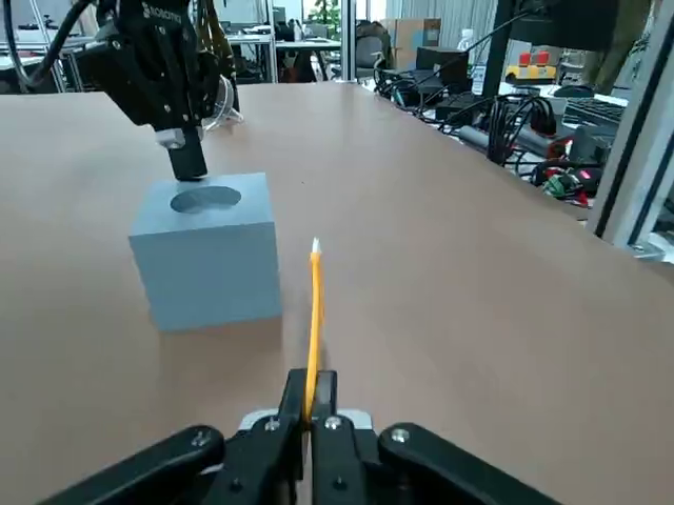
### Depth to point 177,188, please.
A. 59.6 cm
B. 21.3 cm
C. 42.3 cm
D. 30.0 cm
D

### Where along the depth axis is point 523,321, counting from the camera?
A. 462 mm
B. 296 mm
B

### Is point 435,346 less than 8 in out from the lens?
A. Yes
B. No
B

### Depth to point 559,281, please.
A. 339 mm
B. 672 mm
A

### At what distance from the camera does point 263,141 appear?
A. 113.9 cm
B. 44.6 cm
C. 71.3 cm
C

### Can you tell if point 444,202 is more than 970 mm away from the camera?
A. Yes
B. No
B

